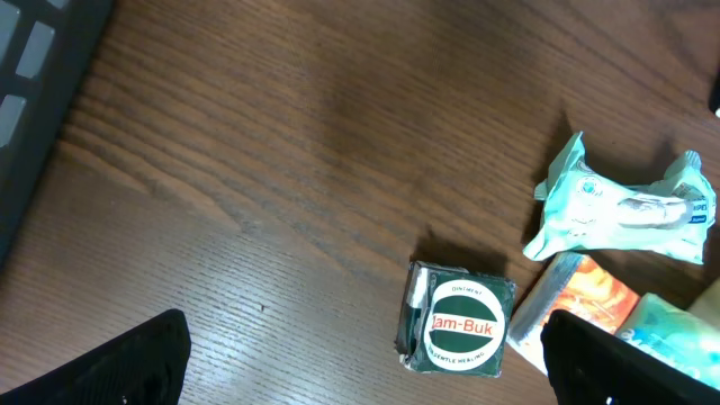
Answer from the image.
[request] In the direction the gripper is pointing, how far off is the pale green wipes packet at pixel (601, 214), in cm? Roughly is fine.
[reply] 12 cm
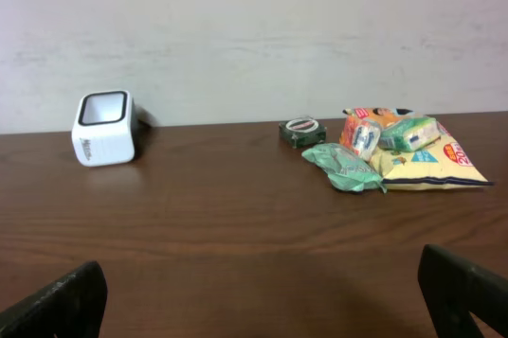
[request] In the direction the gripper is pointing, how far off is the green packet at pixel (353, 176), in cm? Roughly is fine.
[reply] 28 cm
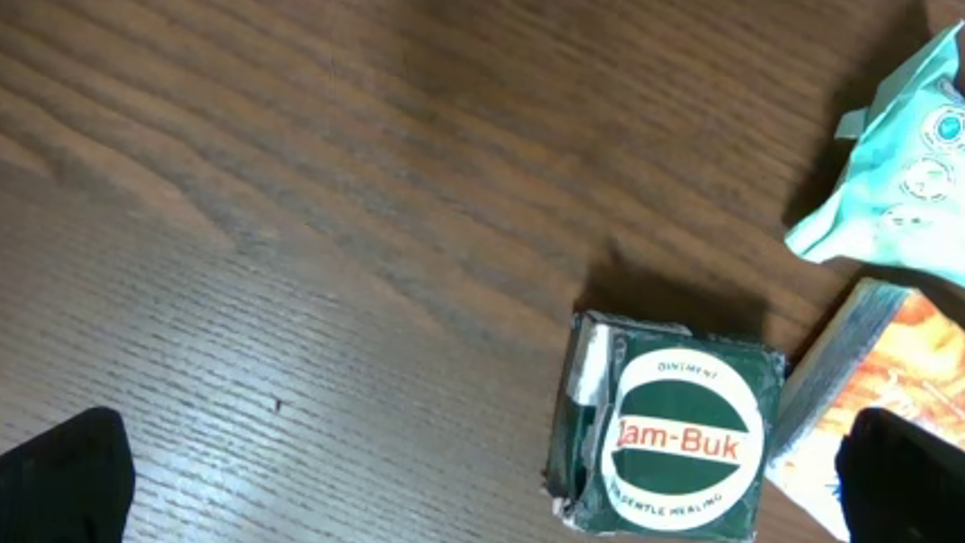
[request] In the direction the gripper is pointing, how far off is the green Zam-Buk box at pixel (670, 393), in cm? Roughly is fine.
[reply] 10 cm
